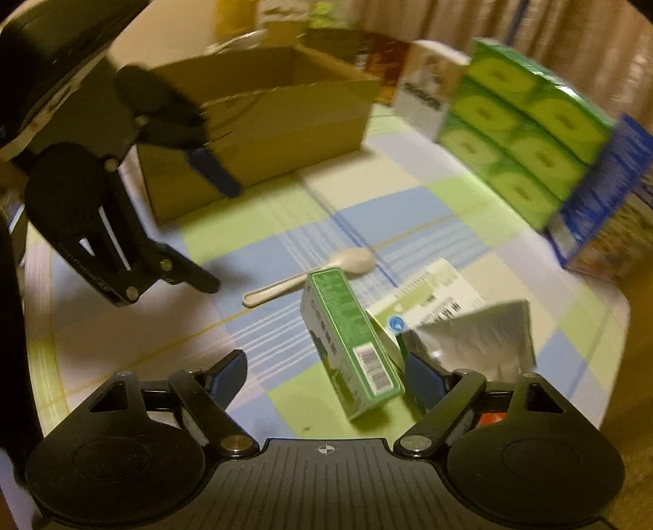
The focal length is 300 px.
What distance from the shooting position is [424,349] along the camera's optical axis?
0.699 ft

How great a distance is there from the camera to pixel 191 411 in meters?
0.068

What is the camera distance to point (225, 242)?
0.303m

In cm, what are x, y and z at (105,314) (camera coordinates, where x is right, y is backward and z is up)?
(-20.0, -22.9, -3.1)

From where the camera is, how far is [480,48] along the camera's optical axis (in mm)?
342

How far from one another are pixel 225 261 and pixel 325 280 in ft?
0.383

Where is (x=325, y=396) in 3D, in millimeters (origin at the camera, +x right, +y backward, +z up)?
(3, -230, -92)

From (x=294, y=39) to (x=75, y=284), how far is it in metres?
1.188

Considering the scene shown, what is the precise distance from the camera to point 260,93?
268mm

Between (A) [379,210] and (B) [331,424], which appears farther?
(A) [379,210]

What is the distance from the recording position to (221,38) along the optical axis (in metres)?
1.196

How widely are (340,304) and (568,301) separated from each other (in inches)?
15.02

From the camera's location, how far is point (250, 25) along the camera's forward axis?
1.036m

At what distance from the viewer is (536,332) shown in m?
0.304

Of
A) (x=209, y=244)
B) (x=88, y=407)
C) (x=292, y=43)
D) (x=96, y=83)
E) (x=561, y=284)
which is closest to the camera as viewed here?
(x=88, y=407)

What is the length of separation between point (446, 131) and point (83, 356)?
647mm

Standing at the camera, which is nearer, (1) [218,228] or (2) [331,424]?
(2) [331,424]

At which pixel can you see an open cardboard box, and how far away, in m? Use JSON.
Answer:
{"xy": [261, 135], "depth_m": 0.317}
